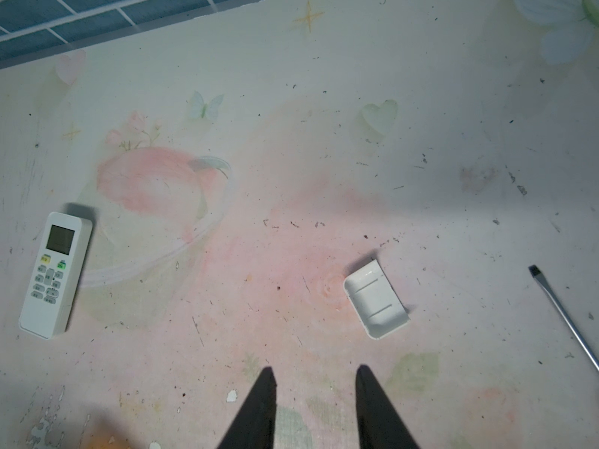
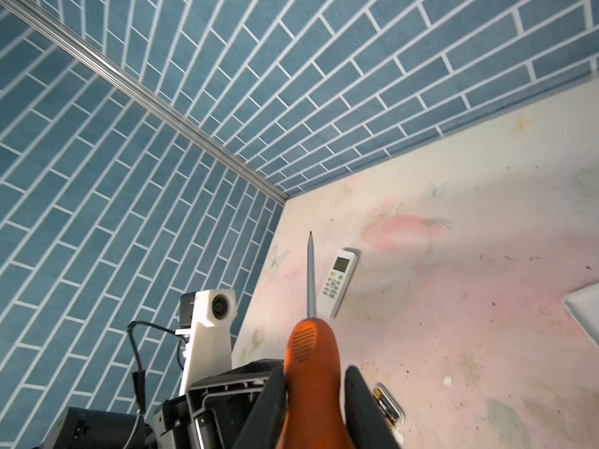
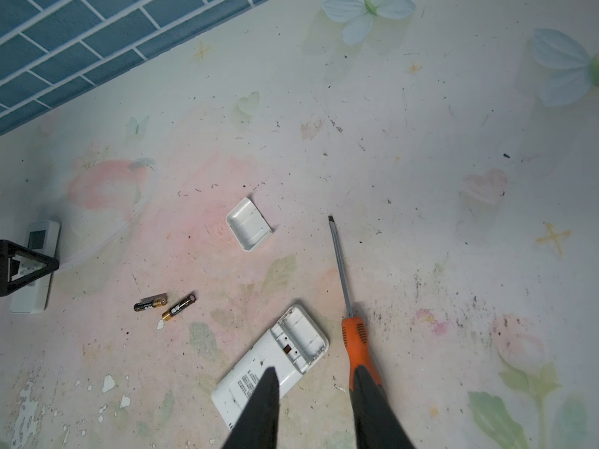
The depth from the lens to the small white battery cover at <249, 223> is 31 cm.
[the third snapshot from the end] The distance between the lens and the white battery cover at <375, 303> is 22 cm.
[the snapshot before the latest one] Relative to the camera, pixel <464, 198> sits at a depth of 40 cm.
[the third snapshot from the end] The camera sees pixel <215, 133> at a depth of 29 cm.
